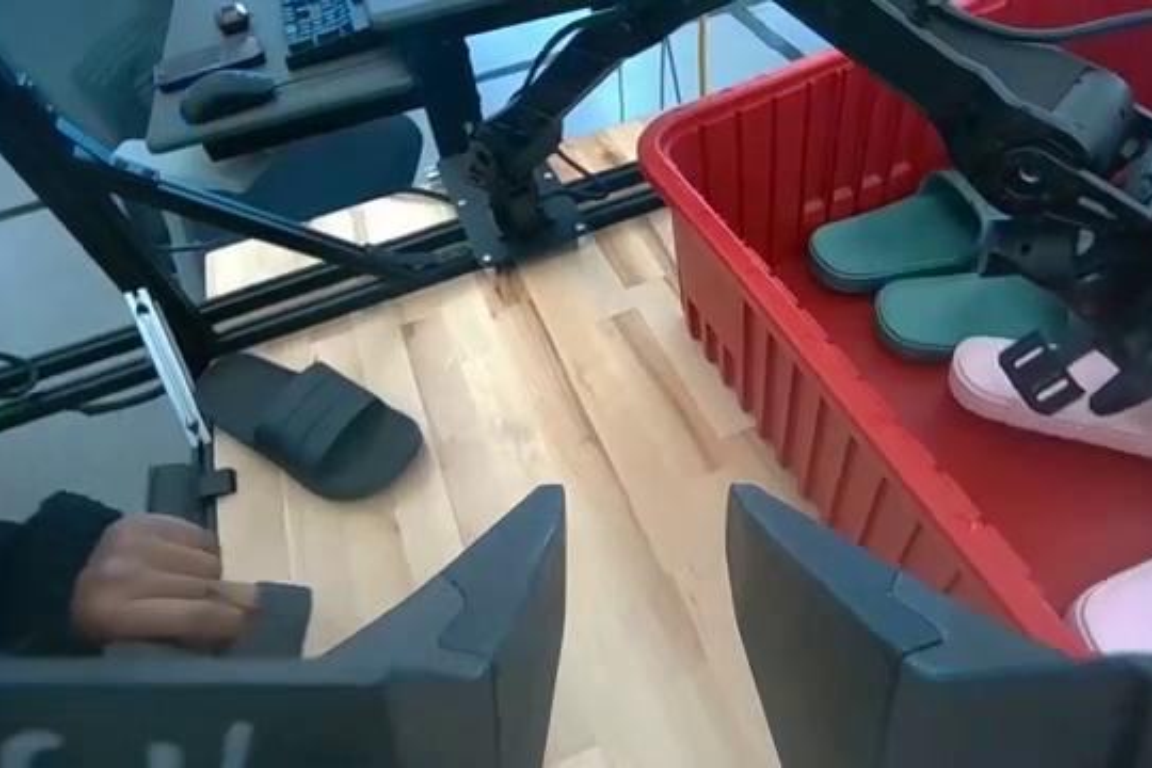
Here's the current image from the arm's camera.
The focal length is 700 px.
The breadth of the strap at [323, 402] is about 0.09 m.
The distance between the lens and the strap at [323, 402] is 0.61 m.
